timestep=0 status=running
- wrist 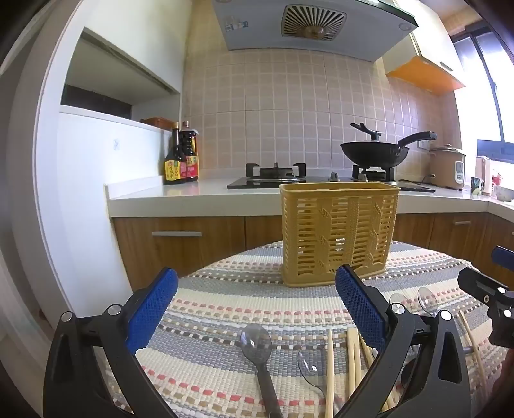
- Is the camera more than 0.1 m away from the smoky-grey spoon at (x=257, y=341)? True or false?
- true
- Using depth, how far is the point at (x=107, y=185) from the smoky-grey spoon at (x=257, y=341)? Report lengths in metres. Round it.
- I get 0.54 m.
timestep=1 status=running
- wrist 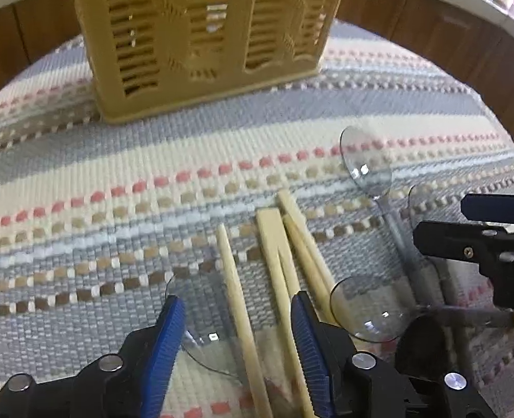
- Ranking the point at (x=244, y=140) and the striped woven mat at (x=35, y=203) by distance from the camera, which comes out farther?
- The point at (x=244, y=140) lies farther out.
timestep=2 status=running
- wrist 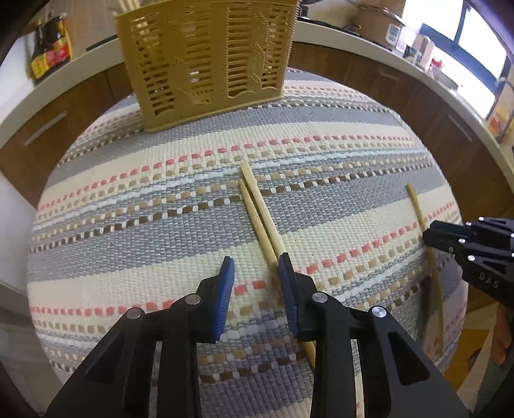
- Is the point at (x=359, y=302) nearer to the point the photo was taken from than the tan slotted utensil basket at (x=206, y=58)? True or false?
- true
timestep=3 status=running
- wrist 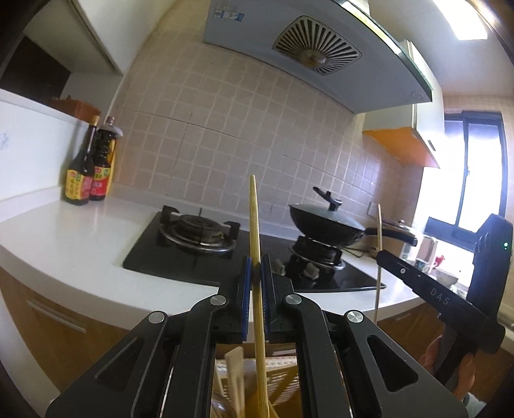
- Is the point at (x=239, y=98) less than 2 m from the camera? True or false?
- true
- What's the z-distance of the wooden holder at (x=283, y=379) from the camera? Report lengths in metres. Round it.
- About 0.15 m.
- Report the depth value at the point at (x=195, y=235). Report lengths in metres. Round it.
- About 0.48 m from the camera.
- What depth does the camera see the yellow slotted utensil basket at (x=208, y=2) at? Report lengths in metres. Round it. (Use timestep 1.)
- 0.15 m from the camera.
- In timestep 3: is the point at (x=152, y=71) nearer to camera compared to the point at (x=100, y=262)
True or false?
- false
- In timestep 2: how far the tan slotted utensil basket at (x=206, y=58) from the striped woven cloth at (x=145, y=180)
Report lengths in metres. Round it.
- Straight line: 0.13 m.
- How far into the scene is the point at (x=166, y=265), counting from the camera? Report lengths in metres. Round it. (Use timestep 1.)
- Maybe 0.15 m.
